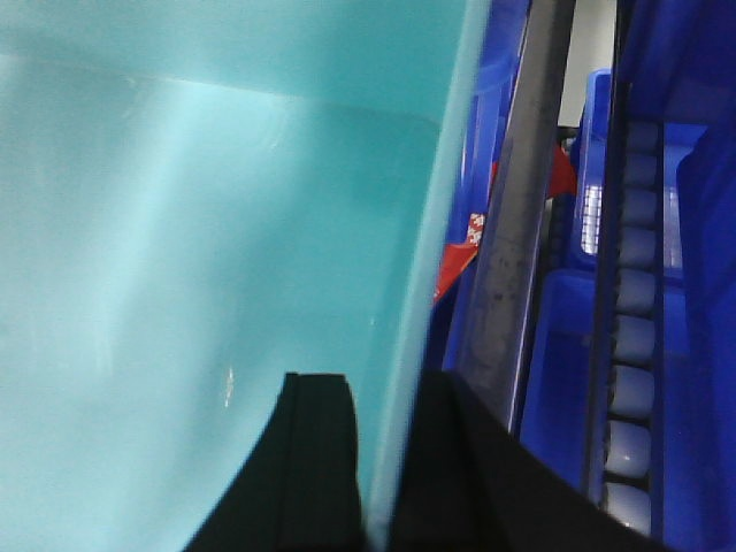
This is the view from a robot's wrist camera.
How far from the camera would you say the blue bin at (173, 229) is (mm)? Roughly 215 millimetres
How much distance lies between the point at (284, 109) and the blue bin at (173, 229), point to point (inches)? Roughly 2.5 inches
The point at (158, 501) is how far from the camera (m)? Roughly 0.203 metres
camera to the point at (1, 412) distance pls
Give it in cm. Roughly 20.5 centimetres
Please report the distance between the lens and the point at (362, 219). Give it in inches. Roughly 8.3 inches
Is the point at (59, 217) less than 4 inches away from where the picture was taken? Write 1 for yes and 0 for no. 0
